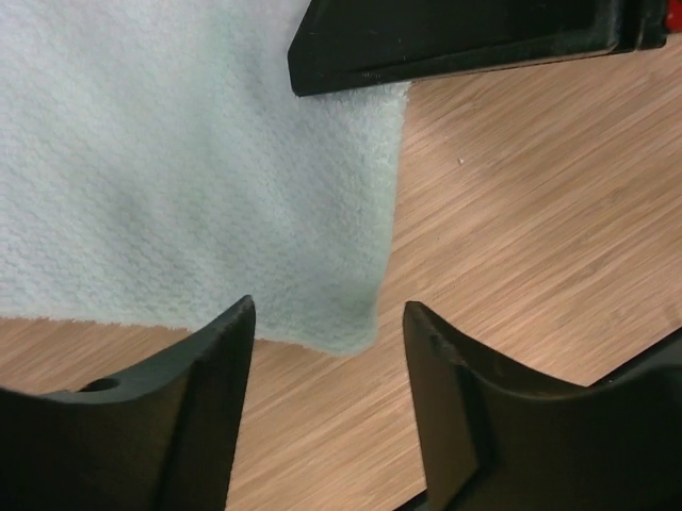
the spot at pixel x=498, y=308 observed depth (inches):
7.9
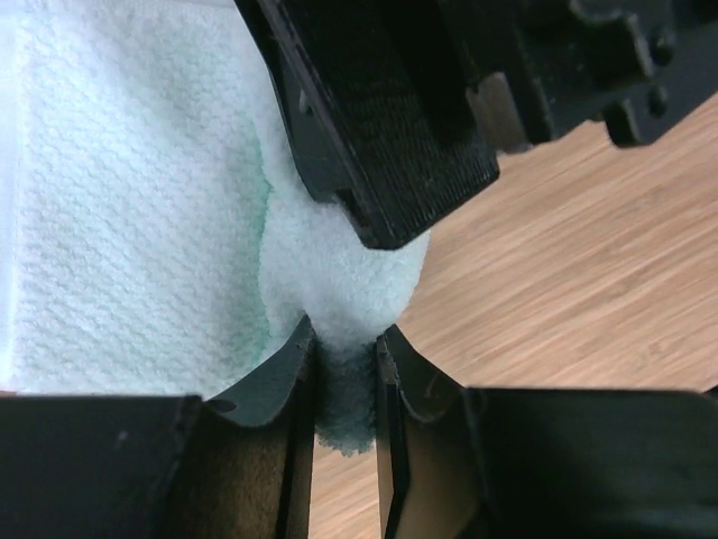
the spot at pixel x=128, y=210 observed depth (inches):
5.1
